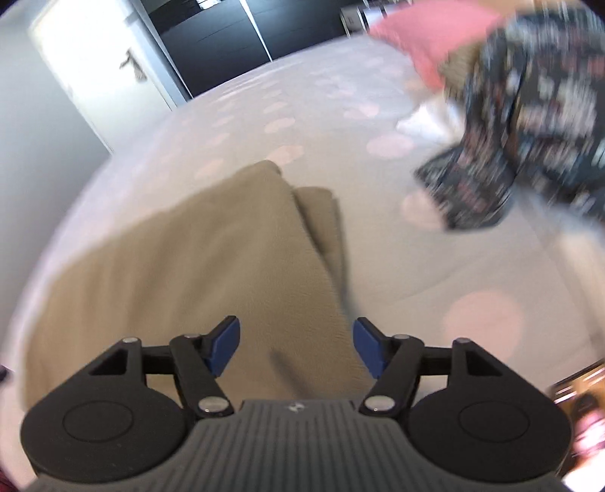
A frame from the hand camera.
Checking: how far is the surface at (192, 70) from my camera right now?
Answer:
Somewhere near 183.1 cm.
In this picture, how far from the camera is the surface at (303, 113)?
Answer:
55.5 cm.
I want to know how far the surface at (501, 227) is from the camera.
Answer:
Estimated at 23.0 cm.
What's the depth to the surface at (528, 331)?
Answer:
16.5 cm or so.
which of the surface at (533, 199) and the surface at (305, 144) does the camera see from farther away
Answer:
That's the surface at (305, 144).
How much distance separates the camera from the surface at (382, 304)?
Answer:
About 23.3 cm.
Can you measure the surface at (382, 304) to the surface at (303, 113)?
Answer:
Close to 47.3 cm.
